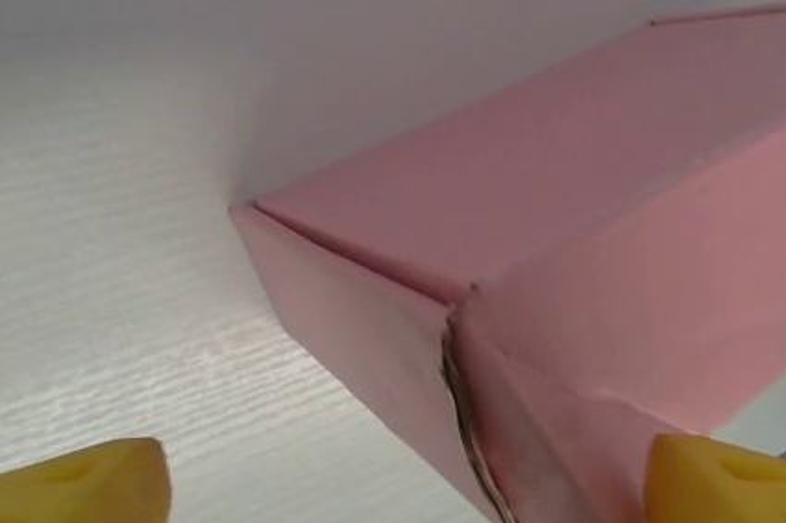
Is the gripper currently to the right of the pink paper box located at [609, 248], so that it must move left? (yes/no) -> no
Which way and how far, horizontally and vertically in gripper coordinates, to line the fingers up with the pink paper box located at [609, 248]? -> right by 0.030 m; up by 0.022 m
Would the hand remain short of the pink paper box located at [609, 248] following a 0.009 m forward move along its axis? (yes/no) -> yes
